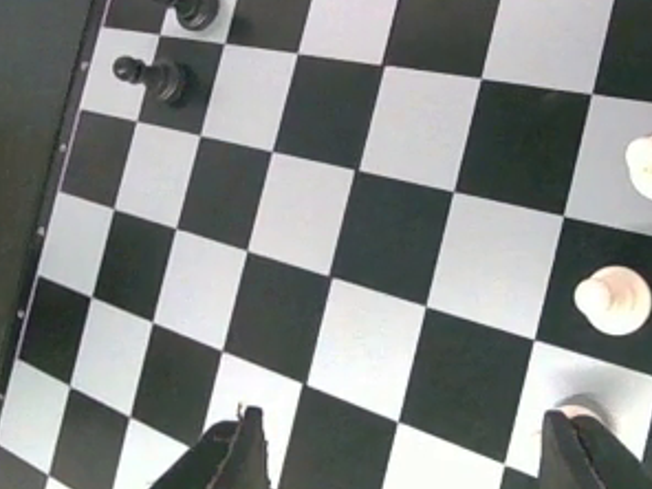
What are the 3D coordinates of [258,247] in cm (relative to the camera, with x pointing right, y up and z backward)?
(-2.0, -0.1, -26.6)

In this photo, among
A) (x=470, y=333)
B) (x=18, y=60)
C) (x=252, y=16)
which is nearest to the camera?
(x=470, y=333)

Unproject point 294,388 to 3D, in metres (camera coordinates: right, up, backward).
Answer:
(-0.009, -0.041, -0.253)

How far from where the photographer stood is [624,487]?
7.4cm

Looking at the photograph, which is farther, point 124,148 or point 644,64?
point 124,148

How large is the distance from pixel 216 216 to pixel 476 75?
96 mm

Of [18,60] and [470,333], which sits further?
[18,60]

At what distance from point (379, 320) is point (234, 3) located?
0.12 m

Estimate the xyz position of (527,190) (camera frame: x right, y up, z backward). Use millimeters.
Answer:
(52, 14, -218)

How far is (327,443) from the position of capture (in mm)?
246

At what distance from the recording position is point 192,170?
28.5 cm

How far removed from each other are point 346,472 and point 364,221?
0.07 meters

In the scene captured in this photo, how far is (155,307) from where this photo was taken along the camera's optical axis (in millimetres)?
288

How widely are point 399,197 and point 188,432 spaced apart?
101 millimetres

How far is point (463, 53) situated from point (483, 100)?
0.01 m

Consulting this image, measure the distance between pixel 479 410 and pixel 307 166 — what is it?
0.09 metres

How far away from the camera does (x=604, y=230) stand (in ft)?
0.67

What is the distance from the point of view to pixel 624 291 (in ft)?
0.64

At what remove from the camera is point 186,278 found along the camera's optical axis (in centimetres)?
28.2

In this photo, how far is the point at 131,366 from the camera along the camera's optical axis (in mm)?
292

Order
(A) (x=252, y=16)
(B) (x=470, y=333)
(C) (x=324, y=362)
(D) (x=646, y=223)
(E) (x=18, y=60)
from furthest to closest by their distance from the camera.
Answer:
(E) (x=18, y=60) > (A) (x=252, y=16) > (C) (x=324, y=362) > (B) (x=470, y=333) > (D) (x=646, y=223)

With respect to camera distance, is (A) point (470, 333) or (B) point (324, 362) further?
(B) point (324, 362)

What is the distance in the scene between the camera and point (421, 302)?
23.2 cm
